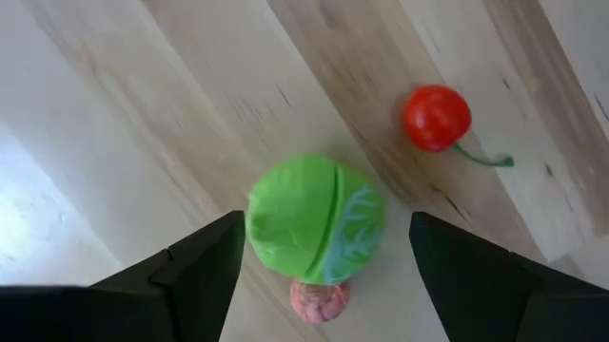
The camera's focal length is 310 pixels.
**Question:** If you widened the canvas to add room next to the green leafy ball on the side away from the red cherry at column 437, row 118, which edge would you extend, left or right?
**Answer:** Left.

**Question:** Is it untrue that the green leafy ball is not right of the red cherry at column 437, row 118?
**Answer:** No.

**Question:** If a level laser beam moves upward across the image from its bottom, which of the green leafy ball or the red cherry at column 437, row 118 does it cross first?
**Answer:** The green leafy ball.

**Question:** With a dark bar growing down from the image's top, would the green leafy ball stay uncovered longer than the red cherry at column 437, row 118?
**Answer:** Yes.

